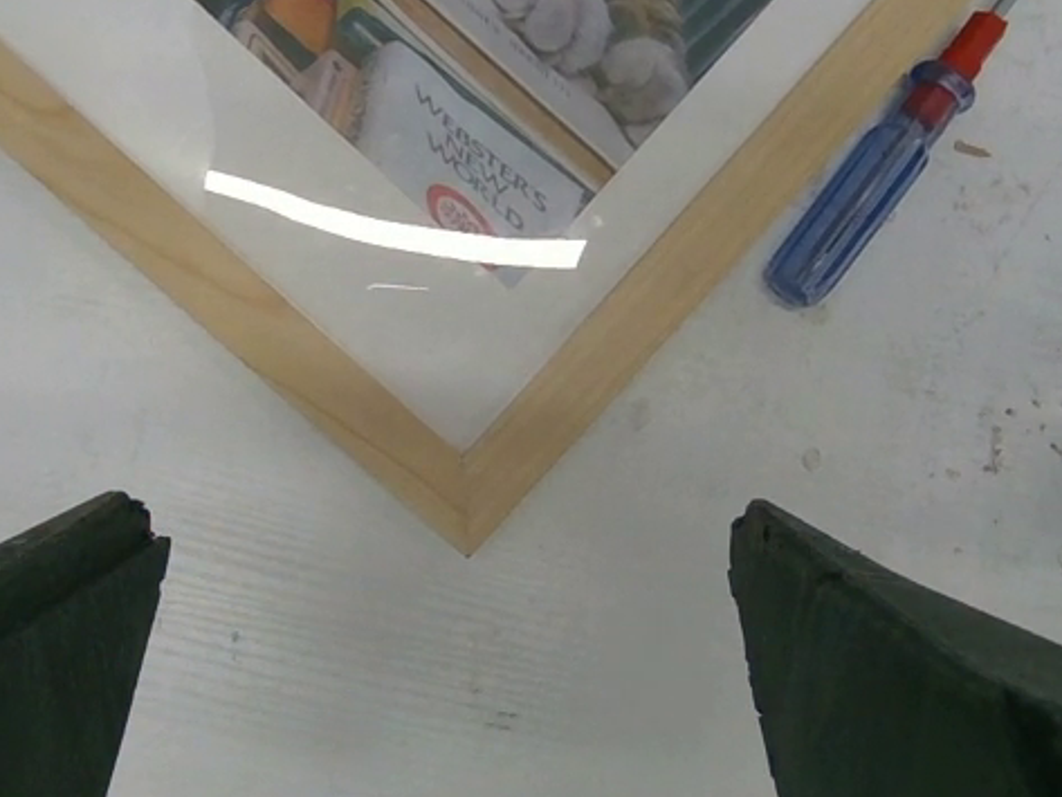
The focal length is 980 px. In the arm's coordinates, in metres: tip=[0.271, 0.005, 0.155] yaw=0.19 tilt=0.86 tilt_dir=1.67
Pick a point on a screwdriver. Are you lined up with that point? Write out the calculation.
Screwdriver: at (876, 178)
Going straight down, the gripper lands at: (410, 444)
Gap right in the picture: about 0.139 m
Gap up in the picture: about 0.081 m
Picture right, in the arm's axes = (cos(yaw), sin(yaw)) = (cos(0.19), sin(0.19)) = (0.982, 0.189)
Picture up, in the arm's axes = (-sin(yaw), cos(yaw)) = (-0.189, 0.982)
Move = gap right * picture right + gap up * picture up = 0.139 * (0.982, 0.189) + 0.081 * (-0.189, 0.982) = (0.121, 0.106) m
New position = tip + move = (0.271, 0.005) + (0.121, 0.106) = (0.392, 0.111) m
Distance to move = sqrt(0.121^2 + 0.106^2) = 0.161 m
Lined up (within 0.02 m)? 0.161 >= 0.02, so no
